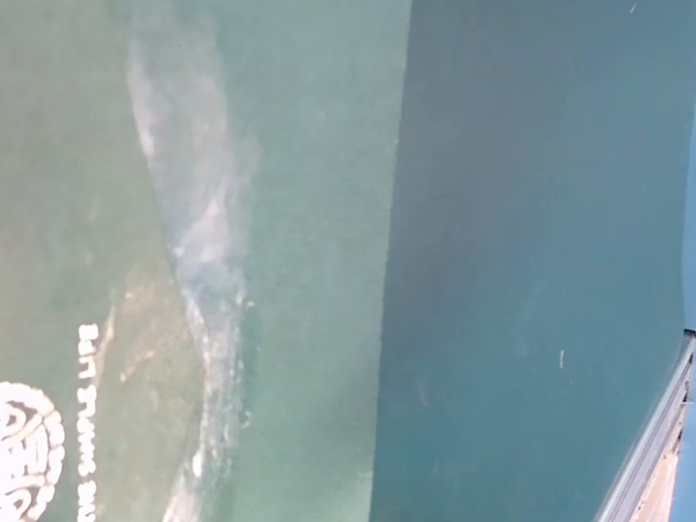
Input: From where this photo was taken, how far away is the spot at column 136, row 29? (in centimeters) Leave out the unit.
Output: 7.3
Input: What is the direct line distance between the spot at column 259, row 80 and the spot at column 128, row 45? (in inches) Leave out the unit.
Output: 1.0
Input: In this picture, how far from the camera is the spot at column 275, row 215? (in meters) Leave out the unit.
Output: 0.105
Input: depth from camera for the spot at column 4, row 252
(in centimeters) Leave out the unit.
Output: 6.5
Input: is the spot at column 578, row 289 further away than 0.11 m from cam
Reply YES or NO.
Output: YES.
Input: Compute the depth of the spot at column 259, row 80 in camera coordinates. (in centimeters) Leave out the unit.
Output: 9.4
